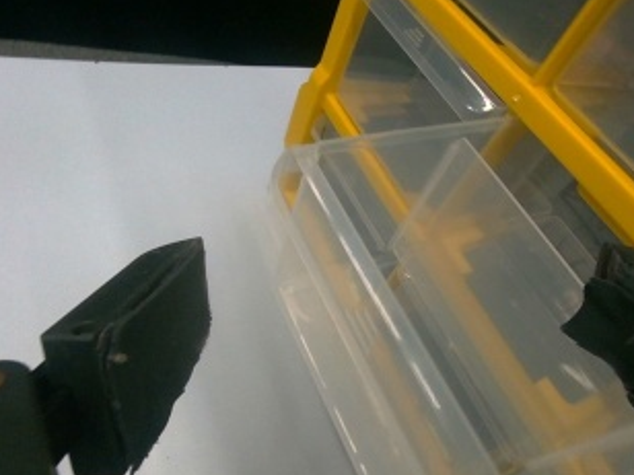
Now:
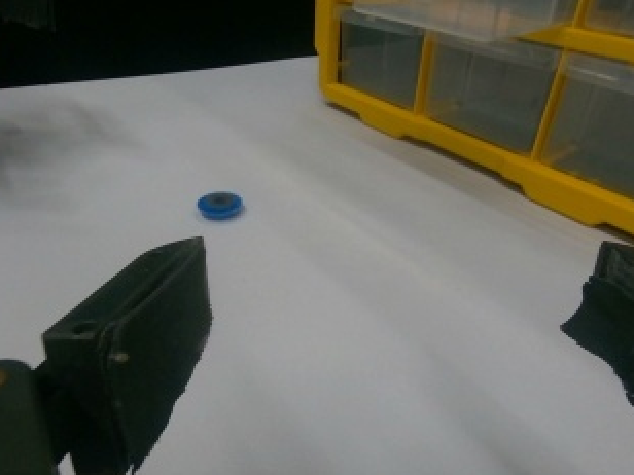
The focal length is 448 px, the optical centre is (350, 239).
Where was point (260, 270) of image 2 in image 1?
out of view
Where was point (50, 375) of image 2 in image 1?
on the gripper
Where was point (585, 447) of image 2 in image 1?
out of view
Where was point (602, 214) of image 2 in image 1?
out of view
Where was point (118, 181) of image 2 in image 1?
out of view
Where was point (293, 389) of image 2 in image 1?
out of view
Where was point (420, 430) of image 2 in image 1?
out of view
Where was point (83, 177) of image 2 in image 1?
out of view
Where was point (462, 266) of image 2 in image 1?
out of view
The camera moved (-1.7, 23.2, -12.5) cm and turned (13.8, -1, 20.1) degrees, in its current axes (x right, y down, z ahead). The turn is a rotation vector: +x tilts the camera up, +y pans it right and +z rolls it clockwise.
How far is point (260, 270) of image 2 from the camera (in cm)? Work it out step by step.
Match in image 1: out of view, so can't triangulate
Depth ≈ 25.3 cm
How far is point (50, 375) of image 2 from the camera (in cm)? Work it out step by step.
Match in image 1: it moves with the camera, so can't triangulate
Depth ≈ 6.5 cm
